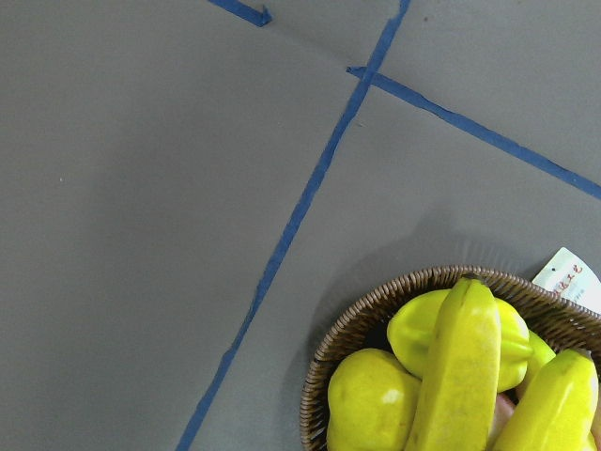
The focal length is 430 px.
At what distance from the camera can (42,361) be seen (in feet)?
1.185

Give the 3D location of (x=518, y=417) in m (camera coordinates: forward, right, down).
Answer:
(0.275, 0.138, 0.123)

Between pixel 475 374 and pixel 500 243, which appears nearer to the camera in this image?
pixel 475 374

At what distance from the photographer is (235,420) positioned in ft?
1.213

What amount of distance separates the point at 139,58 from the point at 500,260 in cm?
33.1

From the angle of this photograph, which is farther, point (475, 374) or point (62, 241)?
point (62, 241)

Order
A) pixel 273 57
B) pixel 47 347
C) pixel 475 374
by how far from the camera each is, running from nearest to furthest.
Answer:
pixel 475 374 → pixel 273 57 → pixel 47 347

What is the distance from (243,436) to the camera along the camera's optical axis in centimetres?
37.1

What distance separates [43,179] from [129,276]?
102 mm

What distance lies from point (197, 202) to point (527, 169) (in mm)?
267

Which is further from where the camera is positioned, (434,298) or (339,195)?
(339,195)

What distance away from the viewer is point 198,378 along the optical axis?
365mm

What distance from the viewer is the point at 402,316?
31.1 cm

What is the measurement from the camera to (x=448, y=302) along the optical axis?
267 millimetres

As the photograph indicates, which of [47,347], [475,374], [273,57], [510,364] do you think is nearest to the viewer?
[475,374]

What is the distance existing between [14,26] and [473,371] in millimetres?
408

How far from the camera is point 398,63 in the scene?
34.0 cm

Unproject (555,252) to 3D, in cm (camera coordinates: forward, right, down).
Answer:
(35.9, 21.0, 2.3)

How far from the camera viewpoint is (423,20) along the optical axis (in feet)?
1.104

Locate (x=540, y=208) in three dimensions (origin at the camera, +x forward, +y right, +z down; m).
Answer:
(0.355, 0.195, -0.013)

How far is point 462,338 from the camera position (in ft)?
0.836

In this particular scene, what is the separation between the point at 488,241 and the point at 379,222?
92mm

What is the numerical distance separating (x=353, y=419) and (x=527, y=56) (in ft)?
0.992
